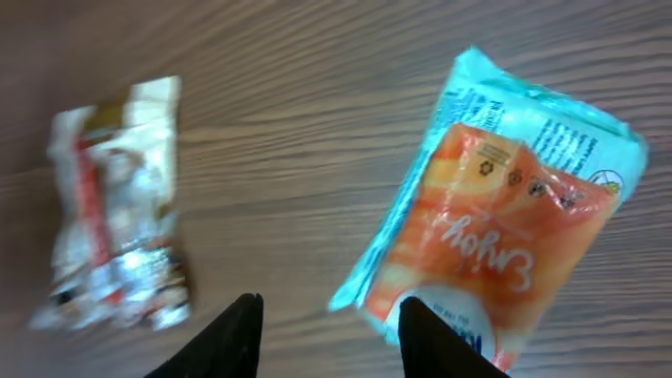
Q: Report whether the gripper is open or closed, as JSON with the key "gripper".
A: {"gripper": "open"}
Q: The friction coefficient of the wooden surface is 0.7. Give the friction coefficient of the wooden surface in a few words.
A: It is 0.7.
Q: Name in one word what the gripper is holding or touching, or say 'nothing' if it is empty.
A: Nothing
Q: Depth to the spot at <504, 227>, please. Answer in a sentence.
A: The camera is 4.2 inches from the spot at <504, 227>.
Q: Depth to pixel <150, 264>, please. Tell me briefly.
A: 11.4 inches from the camera.
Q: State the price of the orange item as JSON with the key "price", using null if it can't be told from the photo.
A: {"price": null}
